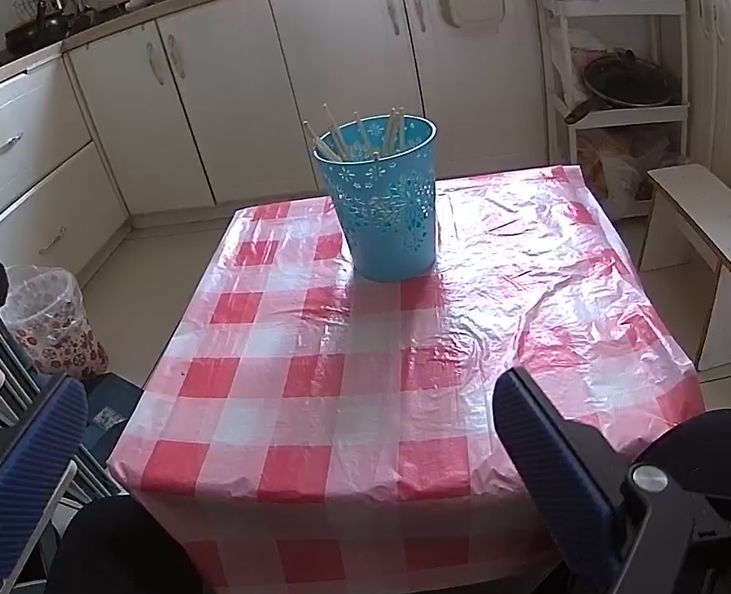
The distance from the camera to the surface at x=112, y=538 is 0.396 m.
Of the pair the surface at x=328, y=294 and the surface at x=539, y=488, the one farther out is the surface at x=328, y=294.
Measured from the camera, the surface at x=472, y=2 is 1.069 m away.
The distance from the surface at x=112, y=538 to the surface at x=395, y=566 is 0.262 m.
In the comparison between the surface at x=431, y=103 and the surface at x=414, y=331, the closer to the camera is the surface at x=414, y=331.
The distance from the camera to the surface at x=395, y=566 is 0.405 m.
